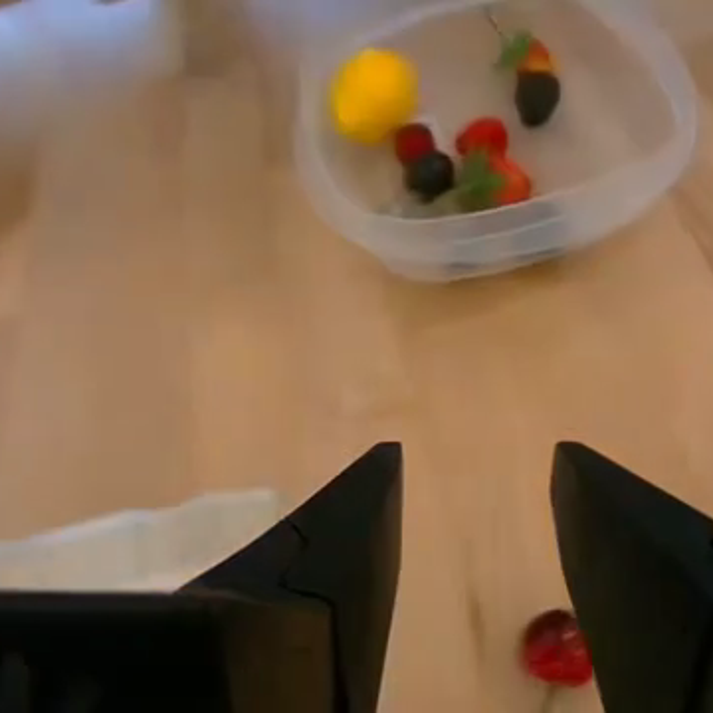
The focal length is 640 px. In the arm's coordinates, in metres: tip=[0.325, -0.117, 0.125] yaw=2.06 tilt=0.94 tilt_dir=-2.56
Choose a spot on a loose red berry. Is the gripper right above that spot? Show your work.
Loose red berry: at (555, 648)
Spot straight below the gripper: (488, 631)
Gap right in the image ≈ 0.021 m
Gap up in the image ≈ -0.008 m
Image right, in the arm's axes = (cos(yaw), sin(yaw)) = (cos(2.06), sin(2.06)) = (-0.470, 0.883)
Image up, in the arm's axes = (-sin(yaw), cos(yaw)) = (-0.883, -0.470)
Move = gap right × image right + gap up × image up = 0.021 × (-0.470, 0.883) + (-0.008) × (-0.883, -0.470) = (-0.003, 0.022) m
New position = tip + move = (0.325, -0.117) + (-0.003, 0.022) = (0.322, -0.095) m
Length of the move = √((-0.003)² + 0.022²) = 0.022 m
Lined up (within 0.02 m)? 0.022 ≥ 0.02, so no
